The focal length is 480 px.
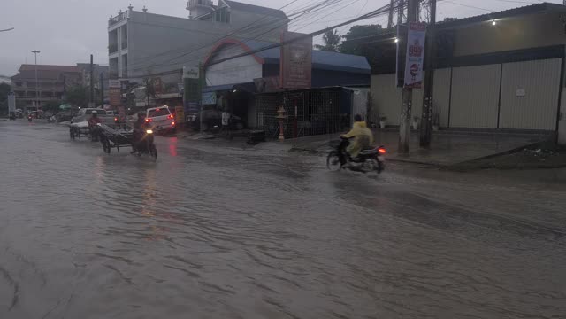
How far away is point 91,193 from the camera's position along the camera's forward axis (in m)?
9.46

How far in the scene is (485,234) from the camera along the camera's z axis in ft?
22.0

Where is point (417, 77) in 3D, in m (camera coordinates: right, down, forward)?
(4.52, -2.74, 16.06)

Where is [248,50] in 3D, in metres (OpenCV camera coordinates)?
(-2.25, -6.98, 30.92)

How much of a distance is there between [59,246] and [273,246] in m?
2.57

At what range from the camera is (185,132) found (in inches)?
1340

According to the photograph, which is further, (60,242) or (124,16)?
(124,16)

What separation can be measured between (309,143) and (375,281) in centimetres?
1802

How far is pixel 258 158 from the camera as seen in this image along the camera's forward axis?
697 inches

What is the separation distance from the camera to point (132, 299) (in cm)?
419

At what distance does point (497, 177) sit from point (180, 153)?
38.5ft

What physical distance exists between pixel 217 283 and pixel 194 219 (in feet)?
9.39

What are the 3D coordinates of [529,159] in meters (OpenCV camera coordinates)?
(7.36, -0.01, 14.34)

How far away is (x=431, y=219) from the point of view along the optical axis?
25.0 ft

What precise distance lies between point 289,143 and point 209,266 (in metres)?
18.7

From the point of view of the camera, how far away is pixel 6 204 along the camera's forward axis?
8305 millimetres

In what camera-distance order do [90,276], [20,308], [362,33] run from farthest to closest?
[362,33] → [90,276] → [20,308]

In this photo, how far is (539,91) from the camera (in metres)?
18.0

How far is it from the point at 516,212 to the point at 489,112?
41.3ft

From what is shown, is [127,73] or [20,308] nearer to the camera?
[20,308]

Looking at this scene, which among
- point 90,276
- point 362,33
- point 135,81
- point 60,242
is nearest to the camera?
point 90,276

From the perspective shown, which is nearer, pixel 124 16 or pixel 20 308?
pixel 20 308

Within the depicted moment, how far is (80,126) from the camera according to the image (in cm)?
2745
